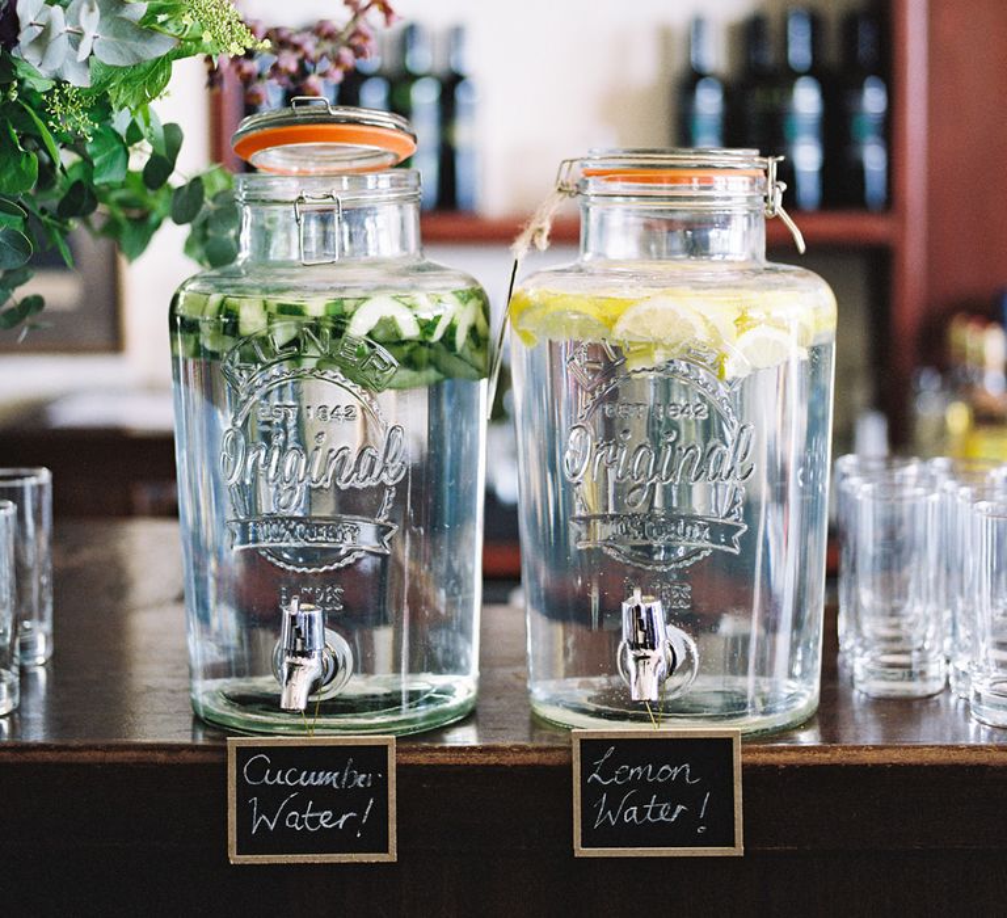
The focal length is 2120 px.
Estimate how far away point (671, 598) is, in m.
1.298
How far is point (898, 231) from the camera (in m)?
3.474
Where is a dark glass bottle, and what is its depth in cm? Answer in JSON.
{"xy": [859, 117], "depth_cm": 346.2}
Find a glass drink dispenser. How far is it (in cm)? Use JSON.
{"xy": [328, 441], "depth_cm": 128.8}
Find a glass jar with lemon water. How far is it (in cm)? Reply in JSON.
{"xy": [675, 454], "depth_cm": 128.6}
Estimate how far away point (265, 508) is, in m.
1.301
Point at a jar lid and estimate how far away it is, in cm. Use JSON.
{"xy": [673, 167], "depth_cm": 131.2}
